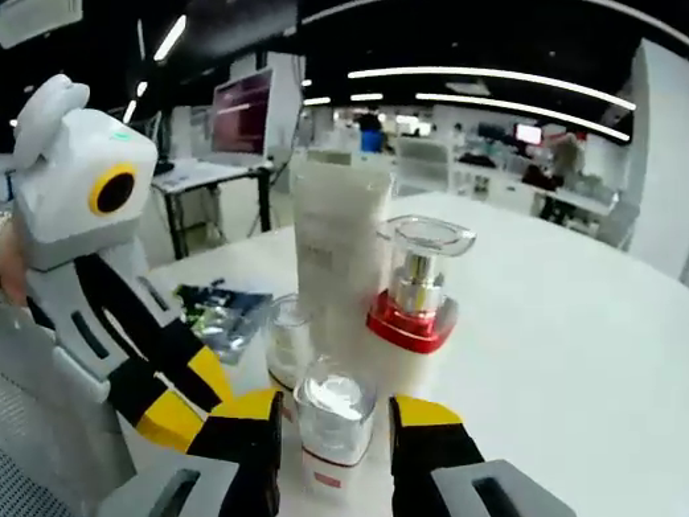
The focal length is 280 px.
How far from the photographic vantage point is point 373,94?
171.42 inches

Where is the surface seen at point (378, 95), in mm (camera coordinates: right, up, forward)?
(624, 2906, 4371)

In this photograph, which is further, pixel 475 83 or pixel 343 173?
pixel 475 83

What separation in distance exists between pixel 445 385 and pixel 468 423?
0.048 m

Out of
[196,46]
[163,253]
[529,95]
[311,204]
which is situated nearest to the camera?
[311,204]

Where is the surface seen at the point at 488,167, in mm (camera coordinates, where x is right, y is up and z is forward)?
(1504, 958, 2539)

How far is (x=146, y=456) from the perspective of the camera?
135mm

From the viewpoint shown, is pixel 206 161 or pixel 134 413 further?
pixel 206 161

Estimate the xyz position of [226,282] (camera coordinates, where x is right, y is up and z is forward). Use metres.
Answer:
(-0.174, -0.035, 0.389)

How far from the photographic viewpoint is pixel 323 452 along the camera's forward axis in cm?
9.7

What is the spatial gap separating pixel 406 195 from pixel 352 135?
1369mm

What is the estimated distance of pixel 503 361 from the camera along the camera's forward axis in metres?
0.255

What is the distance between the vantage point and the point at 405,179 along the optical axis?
6.967ft

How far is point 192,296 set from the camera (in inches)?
13.54

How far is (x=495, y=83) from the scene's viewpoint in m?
3.618

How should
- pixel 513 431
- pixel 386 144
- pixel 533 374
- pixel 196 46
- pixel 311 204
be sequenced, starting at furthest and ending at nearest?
pixel 386 144 > pixel 196 46 > pixel 533 374 > pixel 513 431 > pixel 311 204

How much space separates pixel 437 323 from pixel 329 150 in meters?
3.335

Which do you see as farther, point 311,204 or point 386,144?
point 386,144

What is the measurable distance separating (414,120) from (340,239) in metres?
5.053

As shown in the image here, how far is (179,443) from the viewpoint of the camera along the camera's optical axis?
0.087m

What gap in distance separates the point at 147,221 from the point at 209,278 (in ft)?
5.024

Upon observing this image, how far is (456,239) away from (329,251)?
0.201 feet

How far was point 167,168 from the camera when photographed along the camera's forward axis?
0.664 meters
